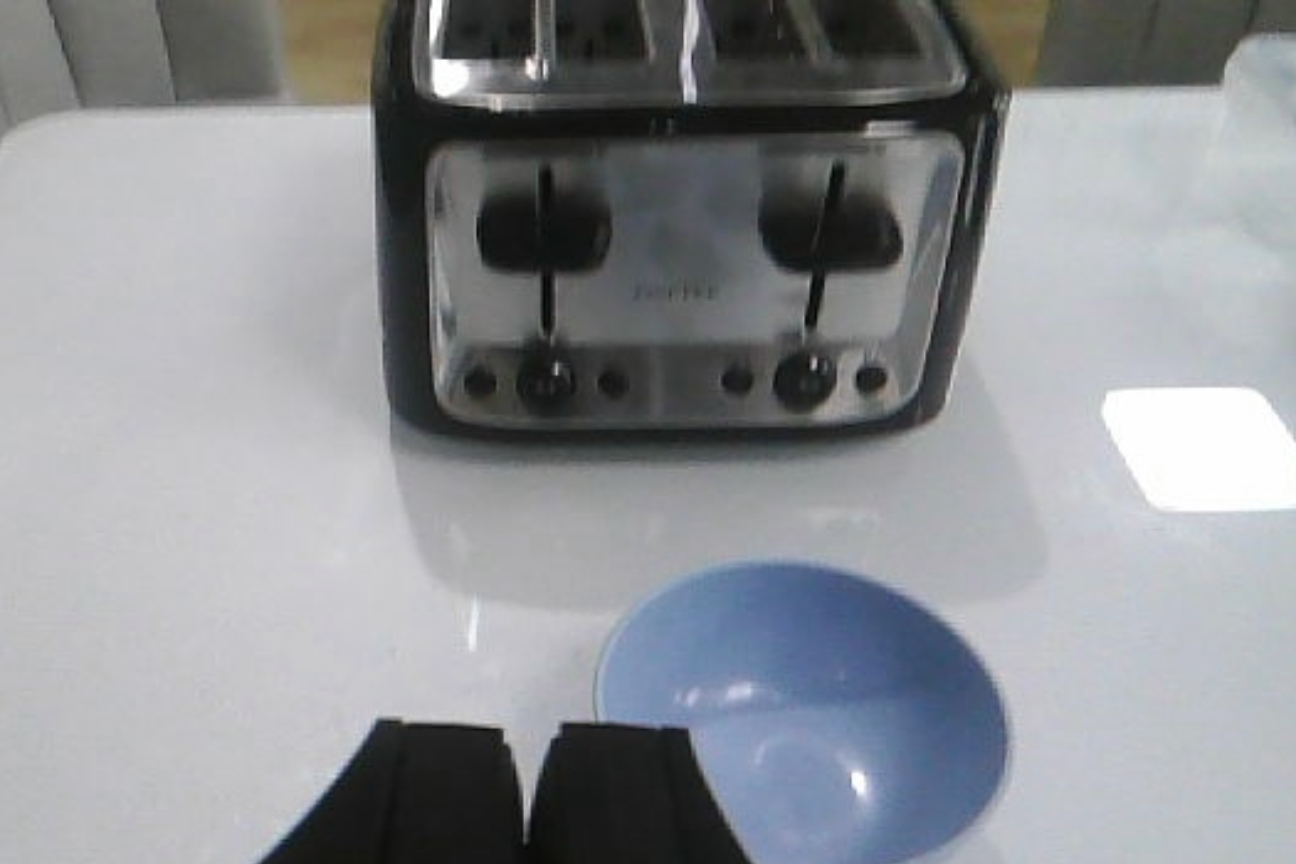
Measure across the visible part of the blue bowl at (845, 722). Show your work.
Real size ≈ 12.6 cm
Edges: (680, 582), (951, 841)
Size in the image = √((951 − 680)² + (841 − 582)²) = 375 px
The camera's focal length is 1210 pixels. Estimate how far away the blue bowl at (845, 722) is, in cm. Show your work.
Depth = focal length × real size ÷ size in the image = 1210 × 12.6 ÷ 375 = 40.7 cm
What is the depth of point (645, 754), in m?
0.110
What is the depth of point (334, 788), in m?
0.101
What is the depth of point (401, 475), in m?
0.566
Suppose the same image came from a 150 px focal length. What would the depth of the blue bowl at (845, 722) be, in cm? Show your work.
Depth = focal length × real size ÷ size in the image = 150 × 12.6 ÷ 375 = 5.0 cm
